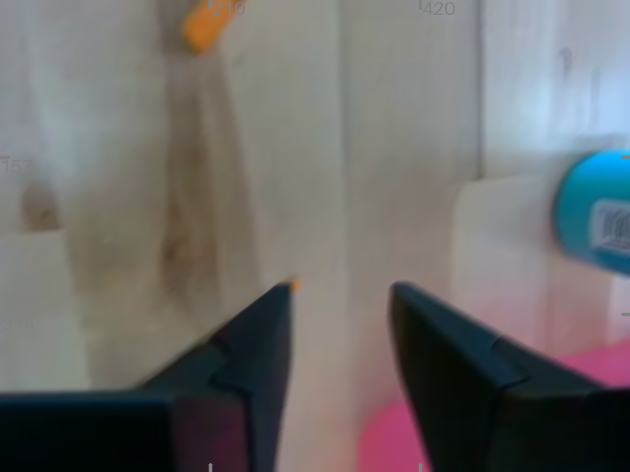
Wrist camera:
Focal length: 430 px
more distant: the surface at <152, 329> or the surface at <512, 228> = surface at <512, 228>
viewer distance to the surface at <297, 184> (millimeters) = 141
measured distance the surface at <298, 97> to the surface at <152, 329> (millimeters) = 87
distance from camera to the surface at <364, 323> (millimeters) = 159
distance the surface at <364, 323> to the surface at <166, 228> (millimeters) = 78
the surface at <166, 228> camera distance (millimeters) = 131
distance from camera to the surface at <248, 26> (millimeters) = 126
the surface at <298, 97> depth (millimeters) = 135
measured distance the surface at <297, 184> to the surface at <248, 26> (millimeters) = 50
